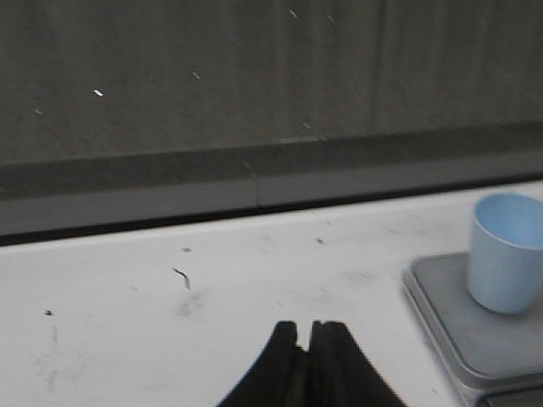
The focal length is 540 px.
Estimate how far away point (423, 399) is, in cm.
44.3
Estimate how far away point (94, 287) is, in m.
0.53
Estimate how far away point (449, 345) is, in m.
0.44
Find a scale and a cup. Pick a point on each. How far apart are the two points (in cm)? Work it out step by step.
Scale: pixel (542, 385), depth ≈ 43.2 cm
Cup: pixel (518, 232), depth ≈ 47.3 cm
Gap in the image plane ≈ 12.3 cm
Depth gap = 47.3 - 43.2 = 4.1 cm
Total distance = √(gap in the image plane² + depth gap²) = √(12.3² + 4.1²) = 13.0 cm
